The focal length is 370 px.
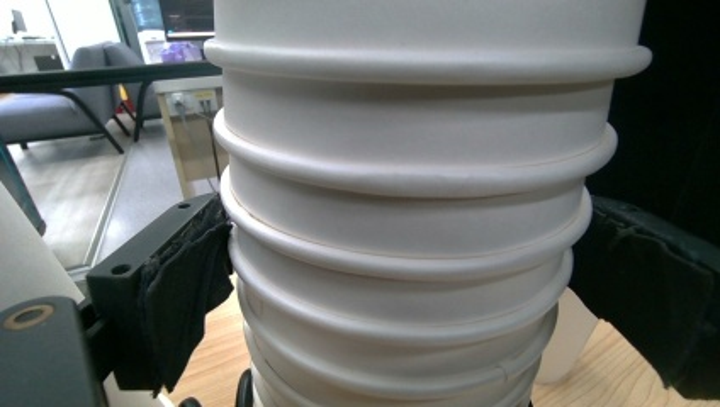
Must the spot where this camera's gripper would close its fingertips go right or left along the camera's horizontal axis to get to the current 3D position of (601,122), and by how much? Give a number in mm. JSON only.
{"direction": "right", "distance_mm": 27}

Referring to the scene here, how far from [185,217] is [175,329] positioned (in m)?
0.023

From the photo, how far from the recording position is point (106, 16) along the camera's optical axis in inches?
138.87

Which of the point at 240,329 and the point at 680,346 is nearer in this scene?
the point at 680,346

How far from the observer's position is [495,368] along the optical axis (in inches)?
2.48

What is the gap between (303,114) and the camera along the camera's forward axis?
48 mm

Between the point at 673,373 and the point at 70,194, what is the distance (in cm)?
273.7

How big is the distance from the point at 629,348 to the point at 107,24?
4597mm

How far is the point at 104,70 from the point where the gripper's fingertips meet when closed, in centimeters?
105.6

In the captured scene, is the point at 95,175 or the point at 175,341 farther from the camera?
the point at 95,175

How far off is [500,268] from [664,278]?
4.4 cm

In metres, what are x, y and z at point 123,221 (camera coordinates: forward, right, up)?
(1.864, -1.204, -0.090)

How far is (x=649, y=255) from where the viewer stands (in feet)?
0.241

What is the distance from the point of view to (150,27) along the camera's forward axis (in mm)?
3548

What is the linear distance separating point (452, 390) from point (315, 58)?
0.055 meters

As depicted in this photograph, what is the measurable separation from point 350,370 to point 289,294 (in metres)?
0.016

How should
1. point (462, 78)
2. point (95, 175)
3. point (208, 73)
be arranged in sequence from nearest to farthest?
1. point (462, 78)
2. point (208, 73)
3. point (95, 175)

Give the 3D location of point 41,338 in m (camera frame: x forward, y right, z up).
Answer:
(0.052, -0.045, -0.019)

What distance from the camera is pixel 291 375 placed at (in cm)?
6.9

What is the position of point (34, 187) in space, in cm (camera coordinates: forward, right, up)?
(225.2, -200.1, 10.1)

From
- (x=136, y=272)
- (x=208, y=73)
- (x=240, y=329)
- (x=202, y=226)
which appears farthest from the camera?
(x=208, y=73)

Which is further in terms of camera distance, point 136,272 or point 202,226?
point 202,226

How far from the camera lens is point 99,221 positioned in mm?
1868

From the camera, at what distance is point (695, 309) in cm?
6.7

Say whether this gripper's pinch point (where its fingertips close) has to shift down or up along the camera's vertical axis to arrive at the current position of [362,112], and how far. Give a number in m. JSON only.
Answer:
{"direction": "up", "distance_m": 0.019}

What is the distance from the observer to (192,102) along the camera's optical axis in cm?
132.3

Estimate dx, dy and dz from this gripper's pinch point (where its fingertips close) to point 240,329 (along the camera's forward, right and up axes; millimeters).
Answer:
(215, -116, -106)
